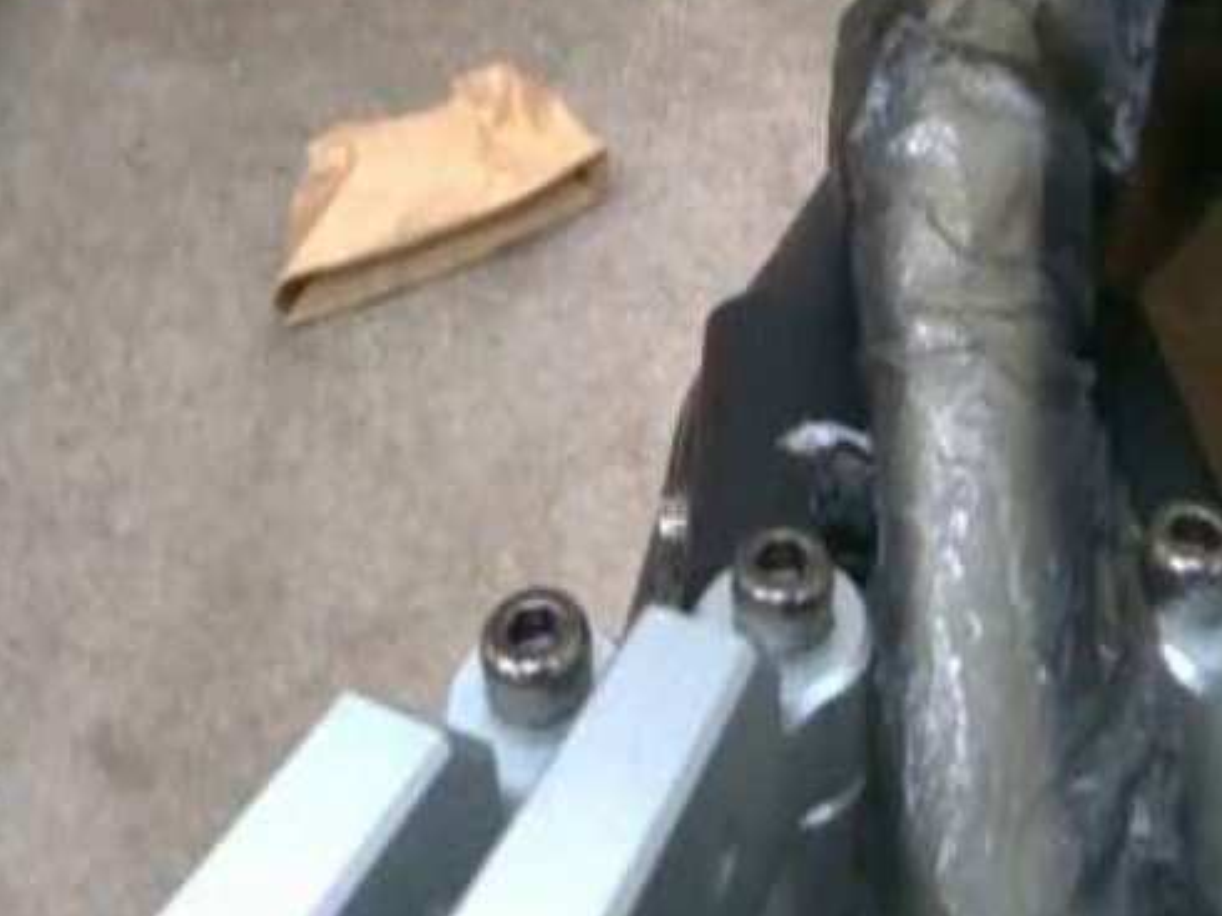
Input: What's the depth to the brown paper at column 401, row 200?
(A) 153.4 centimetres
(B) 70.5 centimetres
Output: B
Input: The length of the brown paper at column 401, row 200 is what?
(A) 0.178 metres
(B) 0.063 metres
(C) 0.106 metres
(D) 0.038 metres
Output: A
